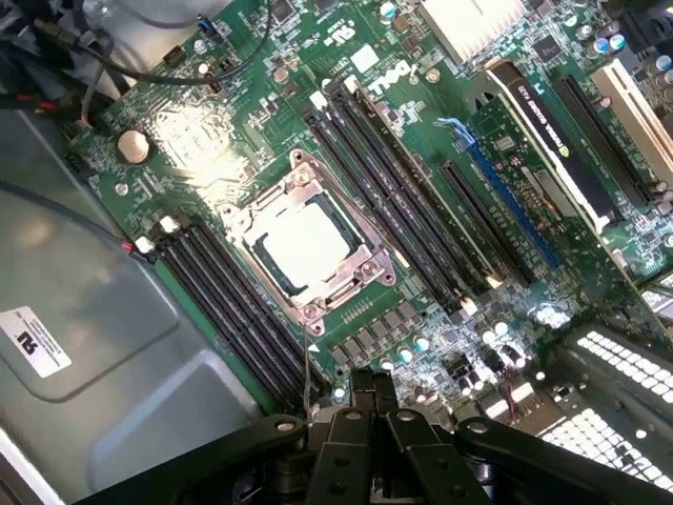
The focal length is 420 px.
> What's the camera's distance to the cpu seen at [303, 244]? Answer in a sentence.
The camera is separated from the cpu seen at [303, 244] by 25.4 cm.
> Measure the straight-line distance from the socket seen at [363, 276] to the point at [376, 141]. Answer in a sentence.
The direct distance between the socket seen at [363, 276] and the point at [376, 141] works out to 8.3 cm.
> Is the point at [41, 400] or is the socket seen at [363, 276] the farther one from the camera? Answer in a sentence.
Of the point at [41, 400] and the socket seen at [363, 276], the camera is farther from the socket seen at [363, 276].
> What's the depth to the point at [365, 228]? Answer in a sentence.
The distance between the lens and the point at [365, 228] is 25.7 cm.
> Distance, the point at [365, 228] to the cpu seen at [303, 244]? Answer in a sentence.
A string stretched from the point at [365, 228] to the cpu seen at [303, 244] would measure 4.0 cm.
